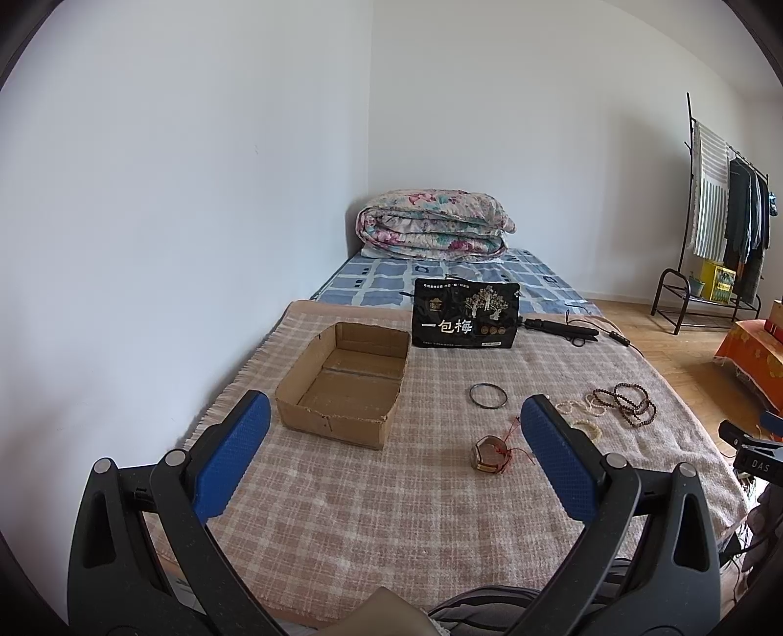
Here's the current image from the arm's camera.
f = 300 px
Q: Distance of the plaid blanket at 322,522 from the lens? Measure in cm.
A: Roughly 28.3 centimetres.
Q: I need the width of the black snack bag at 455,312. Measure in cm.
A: Roughly 14.7 centimetres.
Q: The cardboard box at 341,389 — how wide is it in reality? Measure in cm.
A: Roughly 18.8 centimetres.
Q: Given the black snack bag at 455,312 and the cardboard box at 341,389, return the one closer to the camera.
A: The cardboard box.
